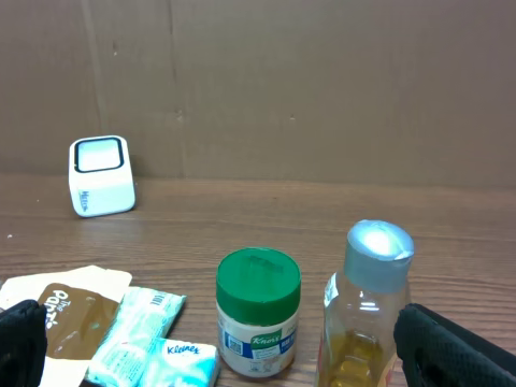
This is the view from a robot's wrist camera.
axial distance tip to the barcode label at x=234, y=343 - 11.9 cm
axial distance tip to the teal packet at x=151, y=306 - 17.3 cm
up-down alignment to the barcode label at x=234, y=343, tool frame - down: 14.1 cm
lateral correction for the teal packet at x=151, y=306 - left: 7.3 cm
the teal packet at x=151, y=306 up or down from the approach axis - down
